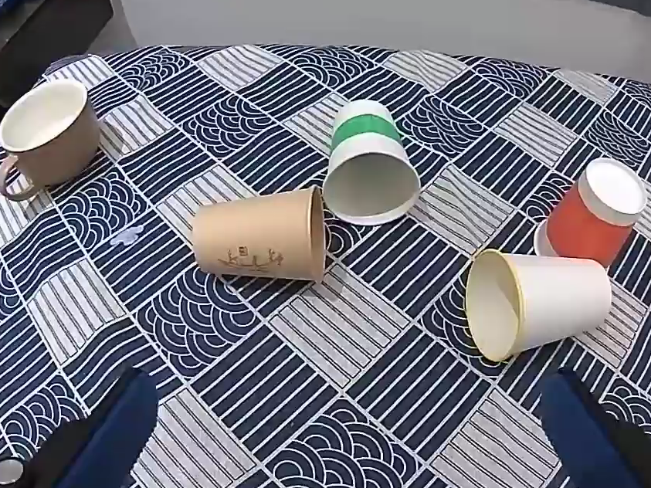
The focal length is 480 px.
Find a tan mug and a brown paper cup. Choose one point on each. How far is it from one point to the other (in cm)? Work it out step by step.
Tan mug: at (58, 146), depth ≈ 35.3 cm
Brown paper cup: at (255, 236), depth ≈ 30.7 cm
Gap in the image plane ≈ 20.6 cm
Depth gap = 35.3 - 30.7 = 4.6 cm
Total distance = √(gap in the image plane² + depth gap²) = √(20.6² + 4.6²) = 21.1 cm
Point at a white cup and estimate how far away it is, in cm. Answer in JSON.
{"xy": [521, 303], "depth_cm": 26.7}
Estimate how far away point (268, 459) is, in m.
0.276
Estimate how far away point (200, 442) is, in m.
0.277
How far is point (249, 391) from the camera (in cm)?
30.1
